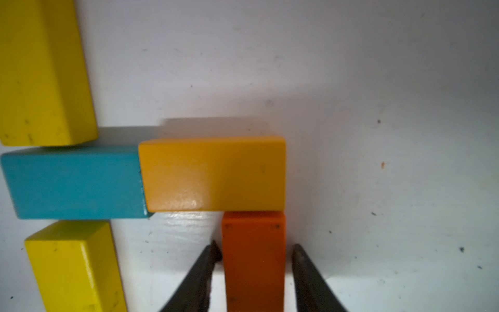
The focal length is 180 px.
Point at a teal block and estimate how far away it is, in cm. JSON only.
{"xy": [82, 182], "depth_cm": 7.4}
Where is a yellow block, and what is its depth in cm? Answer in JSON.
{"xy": [47, 116], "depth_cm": 6.8}
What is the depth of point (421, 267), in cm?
9.6
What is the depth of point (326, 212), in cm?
9.1
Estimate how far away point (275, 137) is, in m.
0.08
